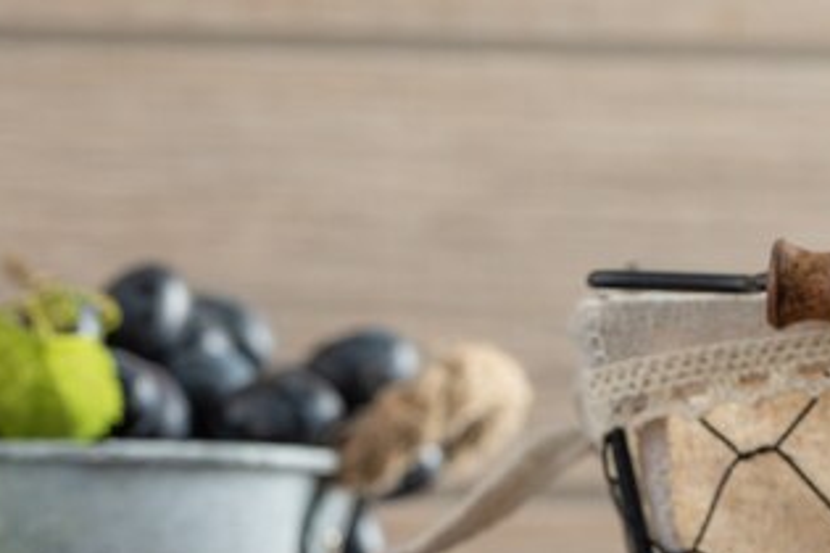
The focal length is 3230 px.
Need depth of the bunch of grapes at (235, 367) from the camera.
Approximately 38.5 inches.
